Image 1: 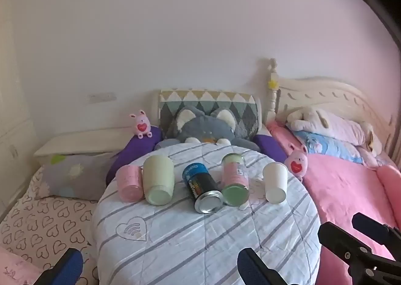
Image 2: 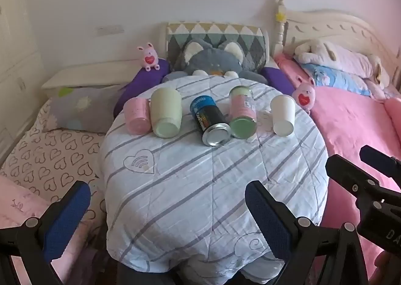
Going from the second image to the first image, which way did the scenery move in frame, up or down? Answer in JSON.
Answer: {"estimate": "down"}
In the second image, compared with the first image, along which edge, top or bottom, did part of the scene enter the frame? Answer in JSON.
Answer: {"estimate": "bottom"}
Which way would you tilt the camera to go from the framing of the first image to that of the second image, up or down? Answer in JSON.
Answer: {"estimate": "down"}
